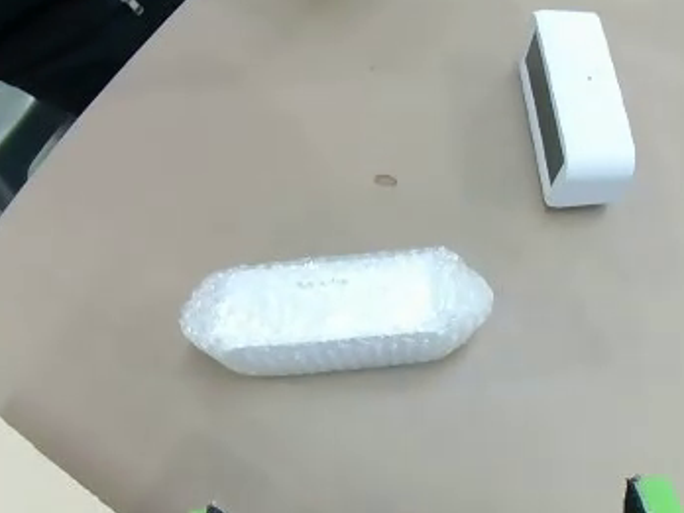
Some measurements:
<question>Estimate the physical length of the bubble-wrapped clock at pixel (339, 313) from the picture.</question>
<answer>18.4cm</answer>
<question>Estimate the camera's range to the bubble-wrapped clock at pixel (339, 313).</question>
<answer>39.5cm</answer>
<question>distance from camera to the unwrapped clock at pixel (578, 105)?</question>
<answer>44.2cm</answer>
